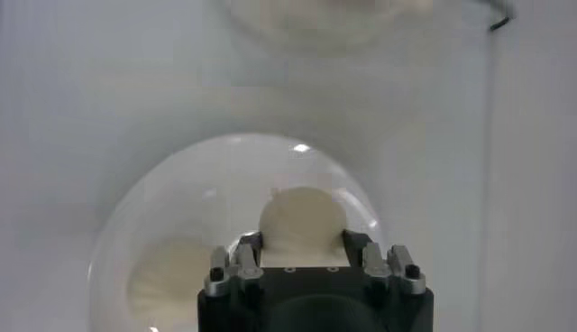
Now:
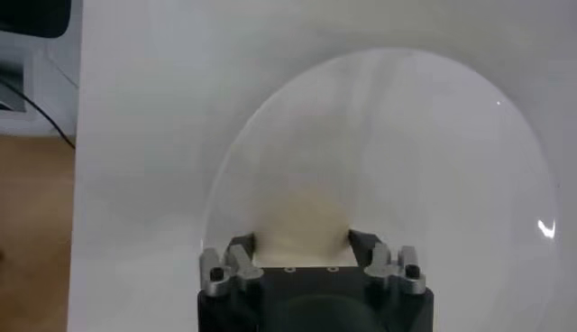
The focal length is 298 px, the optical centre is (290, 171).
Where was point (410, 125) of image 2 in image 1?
[269, 187]
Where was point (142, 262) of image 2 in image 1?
[37, 308]
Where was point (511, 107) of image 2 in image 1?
[344, 173]
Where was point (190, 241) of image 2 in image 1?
[83, 287]
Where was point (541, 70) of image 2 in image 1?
[376, 140]
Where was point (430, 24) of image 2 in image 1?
[287, 108]
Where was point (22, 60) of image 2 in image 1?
out of view
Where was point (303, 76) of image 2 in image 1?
[173, 156]
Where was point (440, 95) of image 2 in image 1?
[289, 164]
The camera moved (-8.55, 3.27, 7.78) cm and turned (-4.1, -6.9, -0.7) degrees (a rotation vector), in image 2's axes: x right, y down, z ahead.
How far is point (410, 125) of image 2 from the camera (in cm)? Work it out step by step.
In image 1: (269, 187)
Lens distortion: small
Corrected for the turn = (269, 187) rotated by (4.1, 6.9, 0.7) degrees = (305, 166)
Shift in x = 305 − 410 = -105 px
Pixels from centre = 305 − 290 = 15 px
Depth = (focal length × move right − pixels from centre × move ahead) ÷ shift = (298 × (-8.55) − 15 × 7.78) ÷ (-105) = (-2547.9 − 116.7) ÷ (-105) = -2664.6 ÷ (-105) = 25.4 cm
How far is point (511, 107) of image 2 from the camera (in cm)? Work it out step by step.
In image 1: (344, 173)
Lens distortion: small
Corrected for the turn = (344, 173) rotated by (4.1, 6.9, 0.7) degrees = (382, 152)
Shift in x = 382 − 511 = -129 px
Pixels from centre = 382 − 290 = 92 px
Depth = (focal length × move right − pixels from centre × move ahead) ÷ shift = (298 × (-8.55) − 92 × 7.78) ÷ (-129) = (-2547.9 − 715.76) ÷ (-129) = -3263.66 ÷ (-129) = 25.3 cm
